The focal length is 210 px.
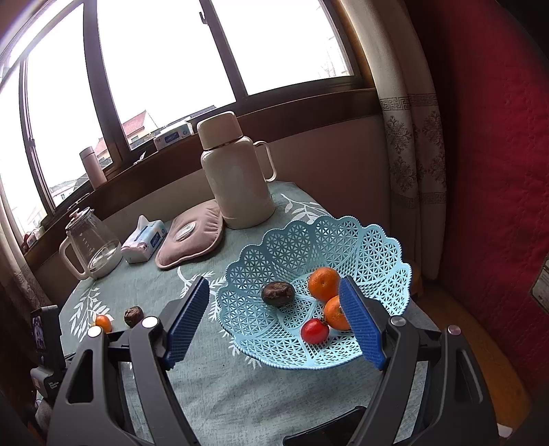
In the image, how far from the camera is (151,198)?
62.8 cm

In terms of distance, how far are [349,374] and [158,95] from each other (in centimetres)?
94.1

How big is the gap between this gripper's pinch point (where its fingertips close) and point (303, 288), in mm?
152

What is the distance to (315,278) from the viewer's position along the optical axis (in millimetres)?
232

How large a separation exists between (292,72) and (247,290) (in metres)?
0.81

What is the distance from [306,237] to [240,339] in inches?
6.93

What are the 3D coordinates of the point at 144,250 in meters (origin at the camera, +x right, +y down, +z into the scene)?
(-0.315, 0.063, 0.451)

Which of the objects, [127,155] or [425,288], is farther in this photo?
[425,288]

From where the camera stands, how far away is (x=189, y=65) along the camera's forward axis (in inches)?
23.25

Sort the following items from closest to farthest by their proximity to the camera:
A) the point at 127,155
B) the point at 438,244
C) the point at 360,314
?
the point at 360,314
the point at 127,155
the point at 438,244

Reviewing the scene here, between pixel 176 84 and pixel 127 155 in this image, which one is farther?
pixel 127 155

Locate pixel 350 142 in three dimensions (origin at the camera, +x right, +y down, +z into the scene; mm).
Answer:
(295, -313, 716)

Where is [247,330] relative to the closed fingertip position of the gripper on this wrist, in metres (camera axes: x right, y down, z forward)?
(-0.027, 0.077, 0.078)

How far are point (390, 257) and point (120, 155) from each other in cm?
93.0

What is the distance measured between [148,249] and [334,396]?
501 mm

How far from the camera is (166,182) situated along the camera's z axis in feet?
2.04

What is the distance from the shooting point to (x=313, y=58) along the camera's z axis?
654mm

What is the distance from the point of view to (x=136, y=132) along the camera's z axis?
0.65 meters

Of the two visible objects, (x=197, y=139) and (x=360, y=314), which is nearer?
(x=360, y=314)

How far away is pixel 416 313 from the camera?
0.18 m

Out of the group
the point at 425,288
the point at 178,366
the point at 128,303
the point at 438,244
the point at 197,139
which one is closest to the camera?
the point at 178,366

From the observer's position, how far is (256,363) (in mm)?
195

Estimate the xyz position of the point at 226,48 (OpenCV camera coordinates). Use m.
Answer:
(-0.166, -0.655, 0.562)

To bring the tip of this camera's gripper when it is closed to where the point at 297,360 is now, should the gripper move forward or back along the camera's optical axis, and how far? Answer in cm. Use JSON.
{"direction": "forward", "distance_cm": 3.5}

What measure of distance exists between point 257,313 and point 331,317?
9.3 centimetres

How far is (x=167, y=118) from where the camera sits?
26.17 inches

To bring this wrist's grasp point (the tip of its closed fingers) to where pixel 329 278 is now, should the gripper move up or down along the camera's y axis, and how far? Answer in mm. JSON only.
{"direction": "down", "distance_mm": 22}
